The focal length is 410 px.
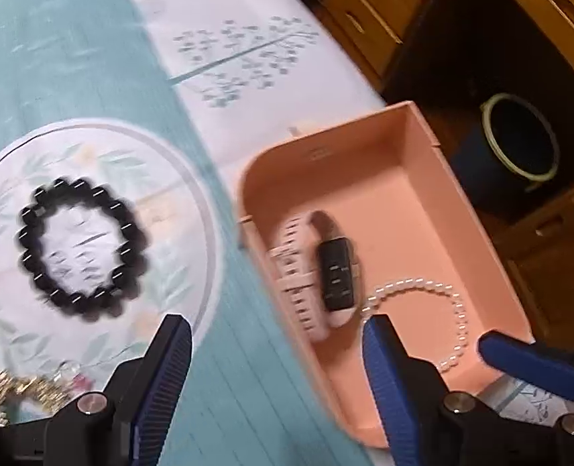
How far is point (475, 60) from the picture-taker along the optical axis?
105.0 centimetres

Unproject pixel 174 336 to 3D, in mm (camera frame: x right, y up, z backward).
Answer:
(-31, -29, -109)

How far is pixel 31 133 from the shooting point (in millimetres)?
257

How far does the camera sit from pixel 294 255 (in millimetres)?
204

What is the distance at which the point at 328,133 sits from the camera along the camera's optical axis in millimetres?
238

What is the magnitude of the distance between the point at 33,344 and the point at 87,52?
0.227 metres

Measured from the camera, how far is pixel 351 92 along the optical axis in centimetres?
30.6

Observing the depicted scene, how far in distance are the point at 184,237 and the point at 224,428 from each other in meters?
0.119

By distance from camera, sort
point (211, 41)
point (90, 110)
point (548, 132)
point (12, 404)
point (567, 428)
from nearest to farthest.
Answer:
point (567, 428) → point (12, 404) → point (90, 110) → point (211, 41) → point (548, 132)

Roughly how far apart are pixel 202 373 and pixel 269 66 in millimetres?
227

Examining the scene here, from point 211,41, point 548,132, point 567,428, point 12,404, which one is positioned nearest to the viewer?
point 567,428

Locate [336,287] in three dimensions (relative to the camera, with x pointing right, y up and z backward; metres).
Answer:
(0.029, -0.032, -0.237)

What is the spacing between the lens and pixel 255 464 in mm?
214

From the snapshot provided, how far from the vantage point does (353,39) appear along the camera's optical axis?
1.068 metres

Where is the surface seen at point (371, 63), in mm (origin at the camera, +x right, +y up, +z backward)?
(234, 462, -1047)

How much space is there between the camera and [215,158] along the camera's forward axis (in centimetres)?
27.1

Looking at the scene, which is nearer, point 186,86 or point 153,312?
point 153,312

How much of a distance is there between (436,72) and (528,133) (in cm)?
31.3

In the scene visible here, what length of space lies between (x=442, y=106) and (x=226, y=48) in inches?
41.08

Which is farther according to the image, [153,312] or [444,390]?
[153,312]

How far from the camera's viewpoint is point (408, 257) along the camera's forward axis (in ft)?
0.877

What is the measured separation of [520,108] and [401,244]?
0.906 meters

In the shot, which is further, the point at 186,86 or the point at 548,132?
the point at 548,132
